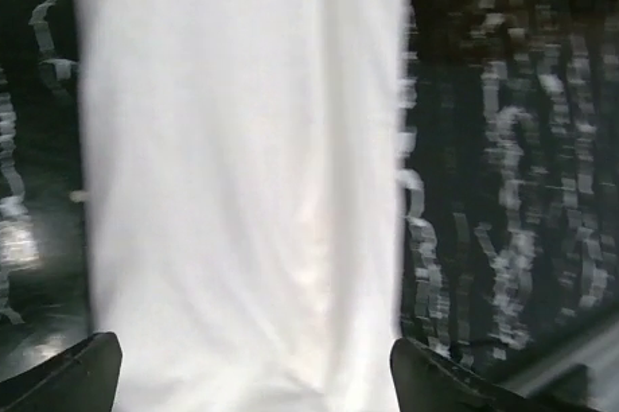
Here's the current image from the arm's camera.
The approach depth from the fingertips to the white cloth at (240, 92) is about 18.0 cm.
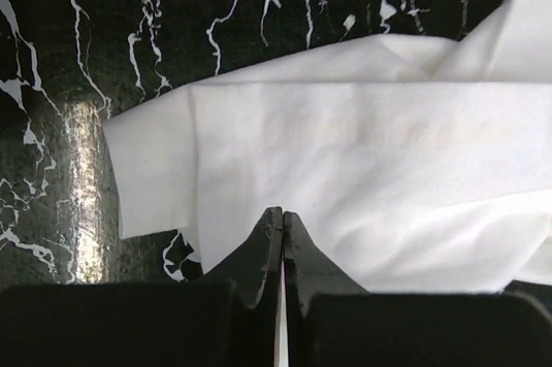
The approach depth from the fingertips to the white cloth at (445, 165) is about 3.9 cm.
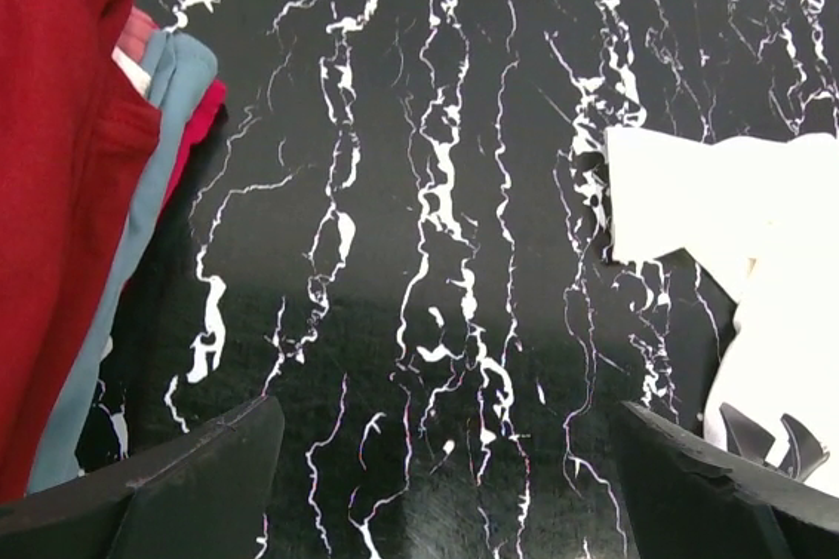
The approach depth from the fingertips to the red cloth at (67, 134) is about 8.8 cm.
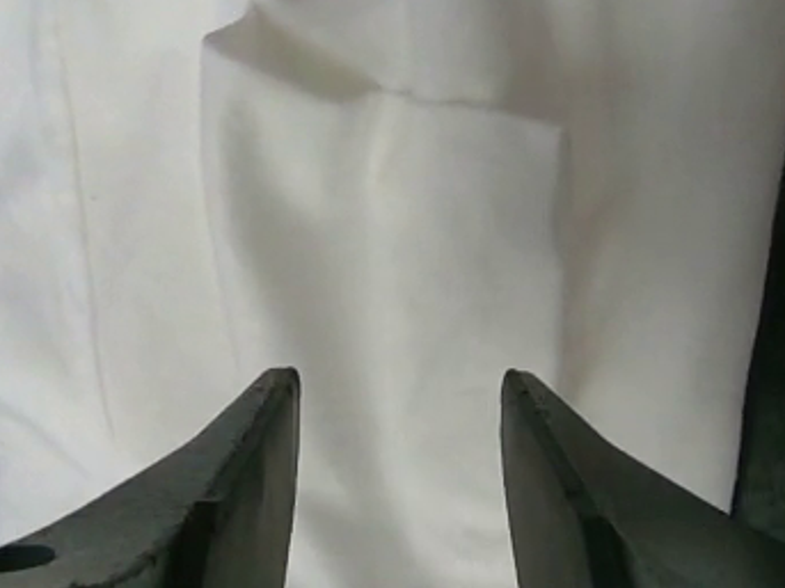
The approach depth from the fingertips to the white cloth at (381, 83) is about 7.1 cm.
